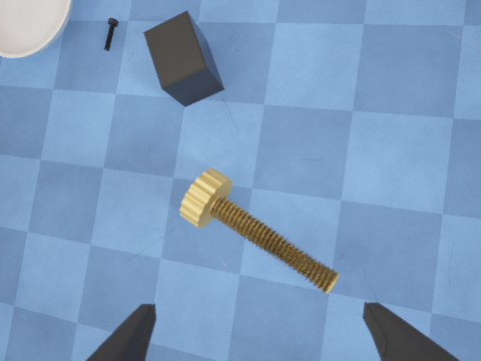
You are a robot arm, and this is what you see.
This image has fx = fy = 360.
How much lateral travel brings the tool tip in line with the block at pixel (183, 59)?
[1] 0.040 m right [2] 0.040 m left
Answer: 2
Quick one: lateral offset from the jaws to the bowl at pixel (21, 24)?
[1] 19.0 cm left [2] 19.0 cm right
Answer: 1
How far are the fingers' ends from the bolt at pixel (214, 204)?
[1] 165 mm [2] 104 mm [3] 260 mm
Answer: 2
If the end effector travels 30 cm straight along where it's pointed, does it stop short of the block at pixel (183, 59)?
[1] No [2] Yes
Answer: 1
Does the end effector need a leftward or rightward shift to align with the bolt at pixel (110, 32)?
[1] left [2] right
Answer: 1
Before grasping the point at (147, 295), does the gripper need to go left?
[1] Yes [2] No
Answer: 1
